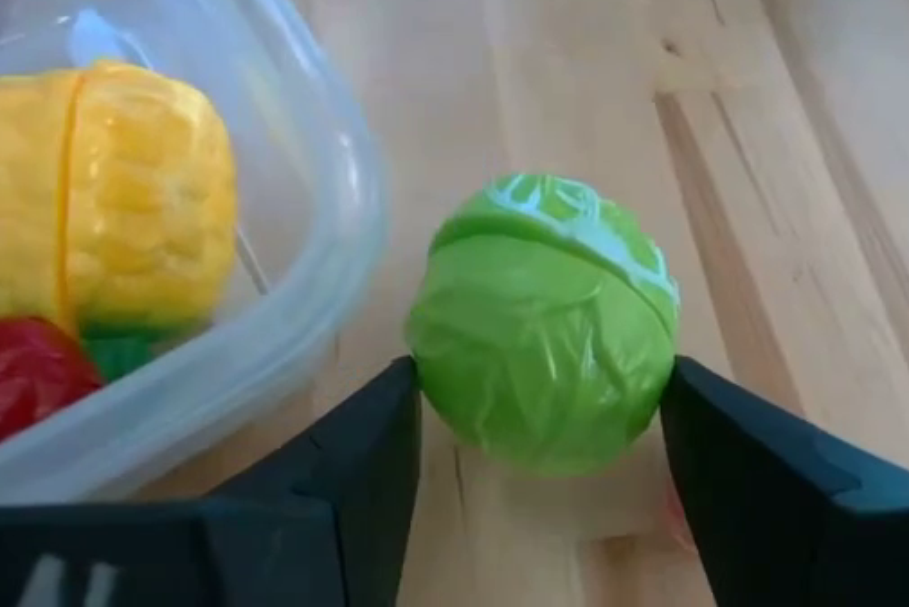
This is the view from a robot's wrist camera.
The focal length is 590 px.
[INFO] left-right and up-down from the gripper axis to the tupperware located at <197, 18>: left: 95 mm, up: 69 mm
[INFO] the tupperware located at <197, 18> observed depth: 166 mm
